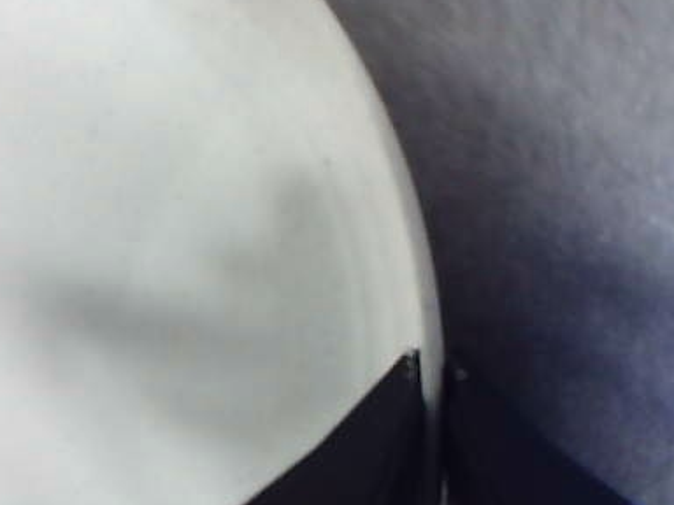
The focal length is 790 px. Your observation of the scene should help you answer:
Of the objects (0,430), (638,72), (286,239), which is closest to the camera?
(638,72)

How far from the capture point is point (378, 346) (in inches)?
5.90

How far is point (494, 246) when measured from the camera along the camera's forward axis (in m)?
0.147

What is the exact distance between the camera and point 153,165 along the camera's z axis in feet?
0.545

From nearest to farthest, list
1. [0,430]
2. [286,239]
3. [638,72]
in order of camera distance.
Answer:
[638,72] → [286,239] → [0,430]

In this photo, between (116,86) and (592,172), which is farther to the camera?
(116,86)

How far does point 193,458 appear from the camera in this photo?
17.0 centimetres

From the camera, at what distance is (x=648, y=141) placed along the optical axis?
5.34 inches

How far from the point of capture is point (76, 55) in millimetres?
170

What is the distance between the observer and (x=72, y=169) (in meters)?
0.174

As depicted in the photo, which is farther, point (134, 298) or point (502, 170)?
point (134, 298)

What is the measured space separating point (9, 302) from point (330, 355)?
0.077 meters

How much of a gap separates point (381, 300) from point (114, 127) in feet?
0.218

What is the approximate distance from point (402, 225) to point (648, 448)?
5.9cm

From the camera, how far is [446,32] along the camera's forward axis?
147 millimetres

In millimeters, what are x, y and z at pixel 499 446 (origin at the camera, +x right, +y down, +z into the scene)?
(19, 23, 95)

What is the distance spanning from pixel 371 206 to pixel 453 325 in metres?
0.028

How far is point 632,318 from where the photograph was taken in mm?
139

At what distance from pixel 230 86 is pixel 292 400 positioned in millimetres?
62

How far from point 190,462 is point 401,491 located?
0.276ft

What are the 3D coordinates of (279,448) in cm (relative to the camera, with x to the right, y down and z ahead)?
(-1.1, 3.8, 16.0)

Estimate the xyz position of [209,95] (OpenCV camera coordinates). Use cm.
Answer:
(-2.5, -3.1, 15.9)

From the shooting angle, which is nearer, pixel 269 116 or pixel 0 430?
pixel 269 116
